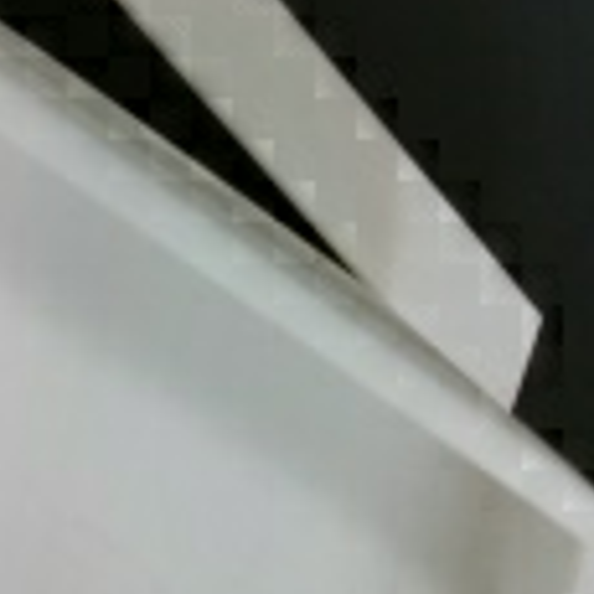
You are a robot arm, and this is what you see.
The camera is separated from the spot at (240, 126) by 20 centimetres.
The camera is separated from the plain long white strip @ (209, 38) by 20 centimetres.
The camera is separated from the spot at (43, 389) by 13 centimetres.
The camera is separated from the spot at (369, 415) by 14 centimetres.
